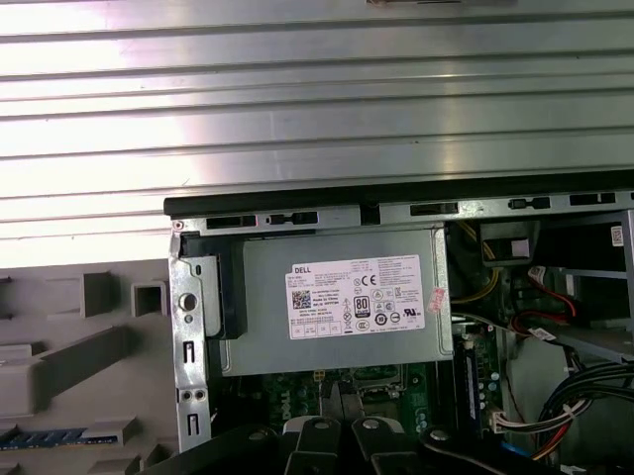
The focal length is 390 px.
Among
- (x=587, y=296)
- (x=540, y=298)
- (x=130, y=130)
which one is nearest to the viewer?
(x=540, y=298)

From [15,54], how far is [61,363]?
31.9 cm

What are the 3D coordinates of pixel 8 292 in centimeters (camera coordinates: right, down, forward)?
(-29.4, 4.8, 36.8)

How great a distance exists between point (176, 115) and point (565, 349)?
0.415 meters

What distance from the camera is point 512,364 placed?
0.375 metres

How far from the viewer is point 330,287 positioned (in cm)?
22.4

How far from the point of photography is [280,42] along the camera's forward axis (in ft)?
1.283

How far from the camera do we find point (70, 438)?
347 millimetres

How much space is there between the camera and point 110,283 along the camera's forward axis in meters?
0.371

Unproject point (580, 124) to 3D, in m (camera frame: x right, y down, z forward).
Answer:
(0.268, -0.121, 0.396)

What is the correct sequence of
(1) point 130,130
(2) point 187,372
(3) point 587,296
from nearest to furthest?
(2) point 187,372 → (3) point 587,296 → (1) point 130,130

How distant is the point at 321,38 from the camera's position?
392mm

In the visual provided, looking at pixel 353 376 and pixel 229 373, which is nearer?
pixel 229 373

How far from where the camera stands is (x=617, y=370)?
0.297 metres

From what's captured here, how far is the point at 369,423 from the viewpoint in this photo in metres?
0.116

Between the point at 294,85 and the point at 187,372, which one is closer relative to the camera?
the point at 187,372

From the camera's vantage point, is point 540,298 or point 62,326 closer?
point 540,298

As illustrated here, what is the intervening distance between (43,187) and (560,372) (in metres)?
0.536

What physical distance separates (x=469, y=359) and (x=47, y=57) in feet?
1.624

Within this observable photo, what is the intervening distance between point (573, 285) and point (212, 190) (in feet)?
1.185

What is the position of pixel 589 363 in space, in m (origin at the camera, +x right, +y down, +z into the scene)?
(0.226, 0.101, 0.321)

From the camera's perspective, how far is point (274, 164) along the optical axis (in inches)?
15.21

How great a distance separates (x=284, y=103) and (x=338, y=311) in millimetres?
247
